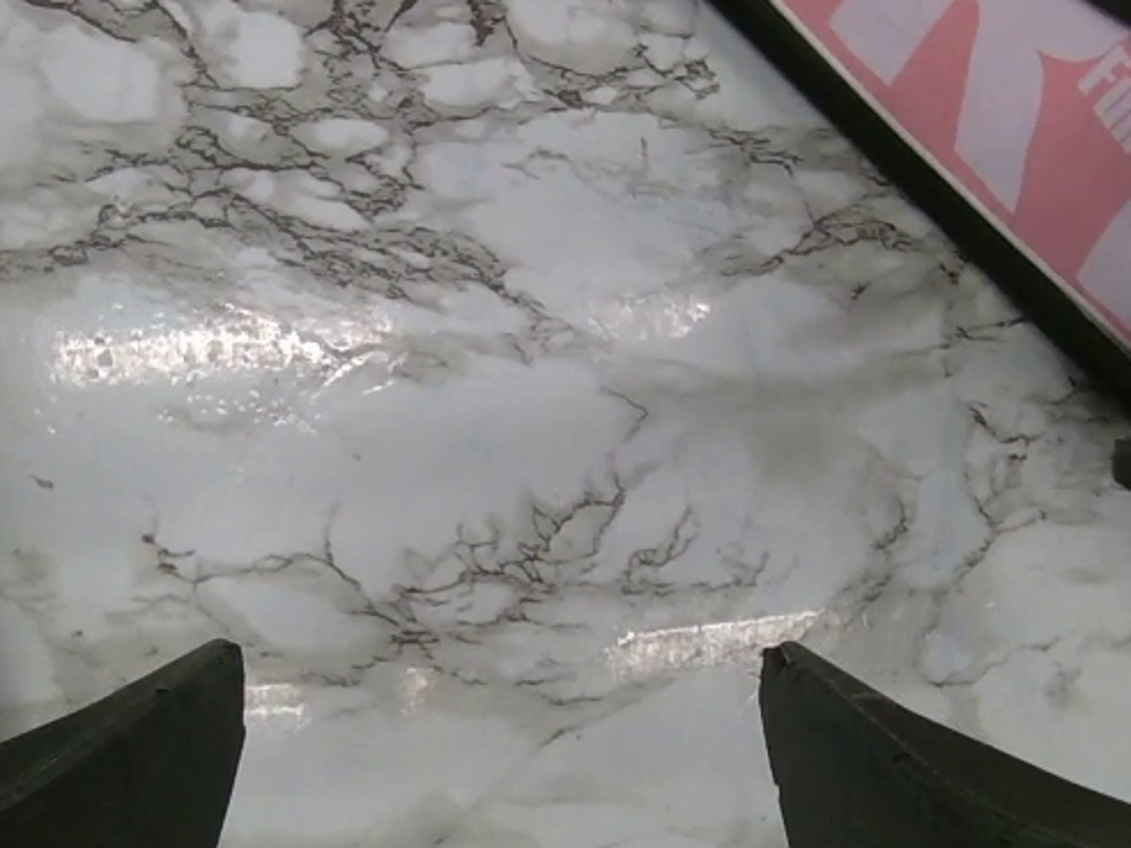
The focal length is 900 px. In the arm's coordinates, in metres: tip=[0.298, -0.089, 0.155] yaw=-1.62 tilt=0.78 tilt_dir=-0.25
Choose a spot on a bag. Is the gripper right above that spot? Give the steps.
Bag: pixel (1074, 125)
Where the gripper would land: (437, 554)
Gap right in the picture ≈ 0.206 m
Gap up in the picture ≈ 0.136 m
Picture right, in the arm's axes = (cos(yaw), sin(yaw)) = (cos(-1.62), sin(-1.62)) = (-0.049, -0.999)
Picture up, in the arm's axes = (-sin(yaw), cos(yaw)) = (0.999, -0.049)
Move = gap right * picture right + gap up * picture up = 0.206 * (-0.049, -0.999) + 0.136 * (0.999, -0.049) = (0.126, -0.212) m
Target = tip + move = (0.298, -0.089) + (0.126, -0.212) = (0.424, -0.301) m
Length of the move = sqrt(0.126^2 + (-0.212)^2) = 0.247 m
Lined up (within 0.02 m)? 0.247 >= 0.02, so no
